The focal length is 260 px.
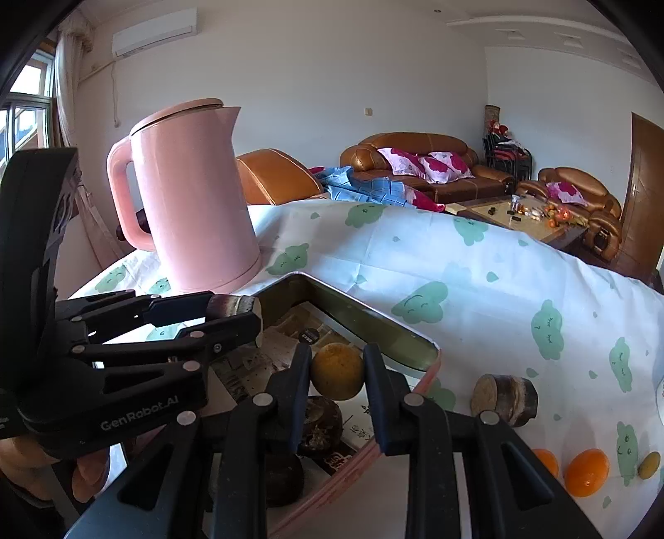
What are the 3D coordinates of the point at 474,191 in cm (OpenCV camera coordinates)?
(144.5, -97.5, 221.7)

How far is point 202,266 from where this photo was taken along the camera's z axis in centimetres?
26.8

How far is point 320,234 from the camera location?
330 millimetres

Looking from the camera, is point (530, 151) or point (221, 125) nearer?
point (221, 125)

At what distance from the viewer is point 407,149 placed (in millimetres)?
2383

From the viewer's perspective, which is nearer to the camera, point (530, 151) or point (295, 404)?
point (295, 404)

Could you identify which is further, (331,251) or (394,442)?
(331,251)

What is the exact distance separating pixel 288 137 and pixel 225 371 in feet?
8.103

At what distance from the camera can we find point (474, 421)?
6.7 cm

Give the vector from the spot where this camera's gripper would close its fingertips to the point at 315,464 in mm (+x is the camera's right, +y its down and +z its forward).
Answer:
(-14, 76, 1)

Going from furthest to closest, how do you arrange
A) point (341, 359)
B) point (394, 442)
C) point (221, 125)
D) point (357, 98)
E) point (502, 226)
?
point (357, 98), point (502, 226), point (221, 125), point (341, 359), point (394, 442)

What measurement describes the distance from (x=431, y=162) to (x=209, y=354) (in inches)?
107.01

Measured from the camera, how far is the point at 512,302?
22.4 cm

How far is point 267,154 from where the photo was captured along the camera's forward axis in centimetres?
123.1

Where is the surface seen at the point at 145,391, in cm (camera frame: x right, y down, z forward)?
(-6.3, 3.5, 6.2)

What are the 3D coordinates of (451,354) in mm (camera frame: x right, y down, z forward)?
(101, 60, 199)

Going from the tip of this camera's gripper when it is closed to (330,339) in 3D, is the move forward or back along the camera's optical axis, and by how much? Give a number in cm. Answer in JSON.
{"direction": "forward", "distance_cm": 9.2}

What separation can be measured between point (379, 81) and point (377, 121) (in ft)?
1.739

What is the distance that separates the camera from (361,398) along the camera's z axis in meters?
0.172

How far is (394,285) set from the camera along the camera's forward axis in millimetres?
274

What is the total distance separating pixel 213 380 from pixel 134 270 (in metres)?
0.300

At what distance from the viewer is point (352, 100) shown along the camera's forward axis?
2.173 meters

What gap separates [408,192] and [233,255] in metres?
1.355

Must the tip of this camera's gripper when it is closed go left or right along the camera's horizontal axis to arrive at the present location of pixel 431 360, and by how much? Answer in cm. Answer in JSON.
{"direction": "right", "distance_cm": 6.3}

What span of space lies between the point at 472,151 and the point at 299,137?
2436mm

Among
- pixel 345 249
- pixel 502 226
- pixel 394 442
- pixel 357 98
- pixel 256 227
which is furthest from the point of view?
pixel 357 98

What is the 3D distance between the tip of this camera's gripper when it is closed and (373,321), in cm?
6.7
